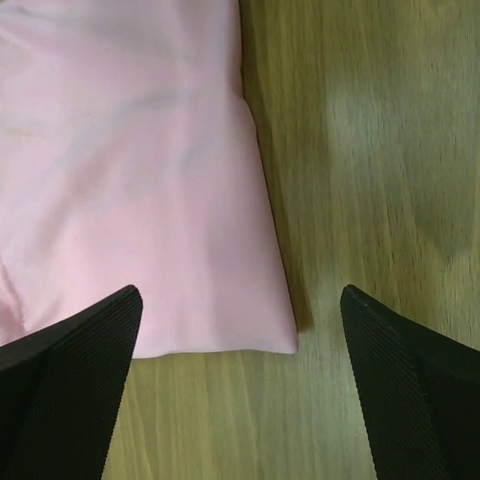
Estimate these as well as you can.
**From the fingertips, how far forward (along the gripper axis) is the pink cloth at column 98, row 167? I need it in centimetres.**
roughly 10.8cm

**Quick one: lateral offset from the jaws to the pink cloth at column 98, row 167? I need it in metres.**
left 0.090m

